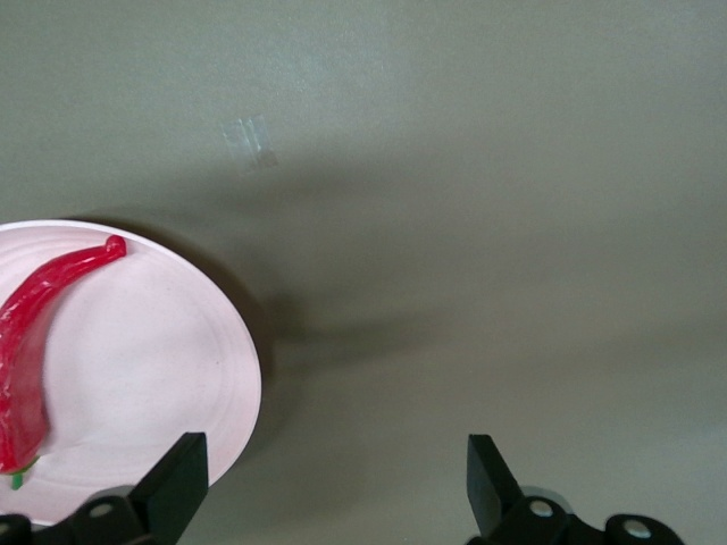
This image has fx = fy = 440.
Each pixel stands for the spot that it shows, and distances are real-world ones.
From point (x=295, y=487), how far is point (x=41, y=480)?
Answer: 6.5 inches or so.
From point (x=663, y=401), how far is point (x=88, y=59)?
Answer: 18.5 inches or so.
From point (x=239, y=95), how far is point (x=678, y=273)?
Answer: 13.0 inches or so.
Give the depth of point (x=663, y=401) relative to the camera.
Answer: Somewhere near 14.4 inches.
Is it the case that point (x=41, y=480) lies farther from the camera than point (x=239, y=95)? Write 1 for yes and 0 for no.
Answer: 1
Find the depth of point (x=514, y=206).
Answer: About 11.4 inches from the camera.
Point (x=88, y=59) and point (x=295, y=487): which is further from the camera?
Answer: That's point (x=295, y=487).
